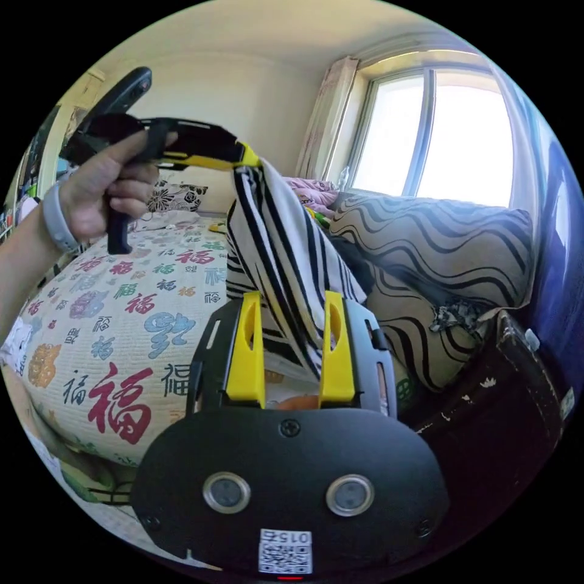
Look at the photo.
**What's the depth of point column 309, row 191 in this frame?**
The camera is 1.27 m from point column 309, row 191.

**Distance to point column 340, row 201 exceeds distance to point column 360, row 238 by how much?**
That's about 0.46 m.

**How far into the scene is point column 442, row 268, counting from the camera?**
Roughly 0.42 m.

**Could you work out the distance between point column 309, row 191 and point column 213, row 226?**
It comes to 0.97 m.

